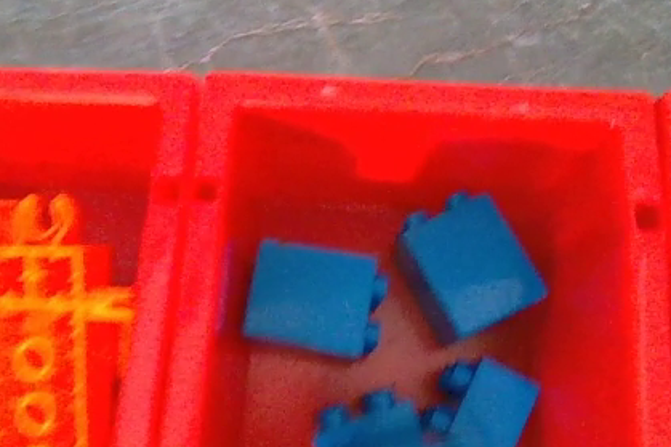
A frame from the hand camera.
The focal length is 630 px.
Operator: If this photo were rotated 180 degrees, which side would the blue brick @ [498, 396] be on, right or left?
Robot: left
Operator: Which of the blue brick @ [498, 396] or the blue lego @ [314, 295] survives longer if the picture is cropped downward from its top?
Robot: the blue brick
Operator: Suppose the picture is reflected across a vertical line. Would the blue lego @ [314, 295] then sit to the left or right of the blue brick @ [498, 396]?
Robot: right
